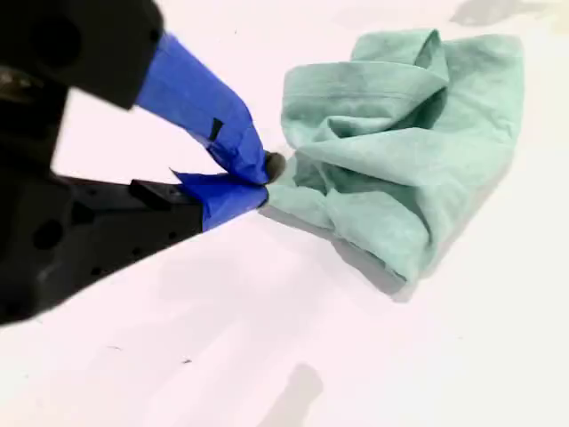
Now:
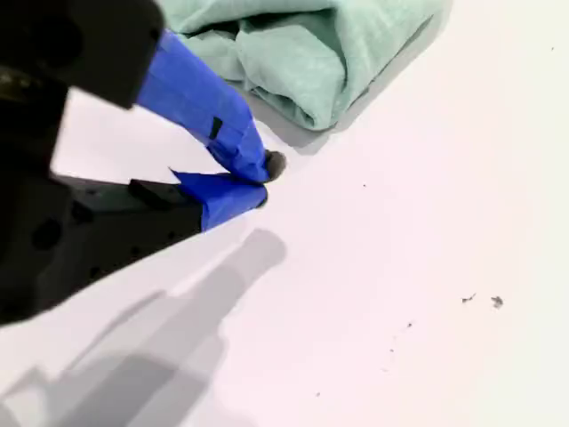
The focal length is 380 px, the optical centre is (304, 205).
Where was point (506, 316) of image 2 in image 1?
out of view
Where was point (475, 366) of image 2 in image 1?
out of view
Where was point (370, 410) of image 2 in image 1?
out of view
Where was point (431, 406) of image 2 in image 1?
out of view
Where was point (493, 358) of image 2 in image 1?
out of view
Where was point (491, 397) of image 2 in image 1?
out of view
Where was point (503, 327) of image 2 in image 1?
out of view
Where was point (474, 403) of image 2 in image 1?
out of view
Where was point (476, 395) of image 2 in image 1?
out of view
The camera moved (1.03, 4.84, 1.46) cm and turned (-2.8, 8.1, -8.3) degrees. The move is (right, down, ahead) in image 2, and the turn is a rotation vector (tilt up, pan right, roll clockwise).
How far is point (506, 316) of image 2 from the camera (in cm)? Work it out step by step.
In image 1: out of view, so can't triangulate
Depth by eye ≈ 11.0 cm
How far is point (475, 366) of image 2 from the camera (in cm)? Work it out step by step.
In image 1: out of view, so can't triangulate
Depth by eye ≈ 10.4 cm
